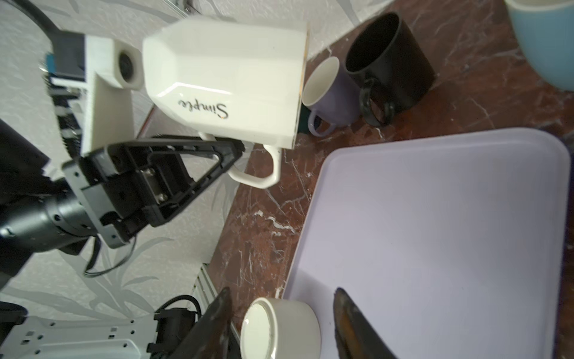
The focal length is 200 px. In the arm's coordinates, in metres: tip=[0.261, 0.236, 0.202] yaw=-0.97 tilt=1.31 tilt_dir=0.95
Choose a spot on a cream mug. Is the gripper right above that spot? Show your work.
Cream mug: pixel (279, 329)
Where the gripper would land: (443, 326)
Offset right in the image ≈ -0.149 m
Offset up in the image ≈ 0.002 m
Image right, in the arm's axes = (cos(yaw), sin(yaw)) = (cos(-0.97), sin(-0.97)) = (0.565, -0.825)
Image up, in the arm's axes = (-sin(yaw), cos(yaw)) = (0.825, 0.565)
Move = offset right × image right + offset up × image up = -0.149 × (0.565, -0.825) + 0.002 × (0.825, 0.565) = (-0.083, 0.124) m
New position = tip + move = (0.261, 0.236) + (-0.083, 0.124) = (0.178, 0.360) m
Length of the move = √((-0.083)² + 0.124²) = 0.149 m
Lined up (within 0.02 m)? 0.149 ≥ 0.02, so no
